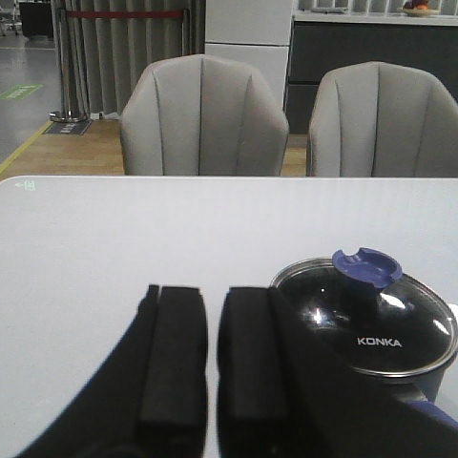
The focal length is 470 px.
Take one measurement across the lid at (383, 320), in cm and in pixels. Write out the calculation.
Actual size ≈ 15.8 cm
Edge pixels: (313, 258), (437, 368)
Apparent size = √((437 - 313)² + (368 - 258)²) = 166 px
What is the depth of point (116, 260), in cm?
66.2
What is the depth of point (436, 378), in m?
0.386
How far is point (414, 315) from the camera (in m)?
0.418
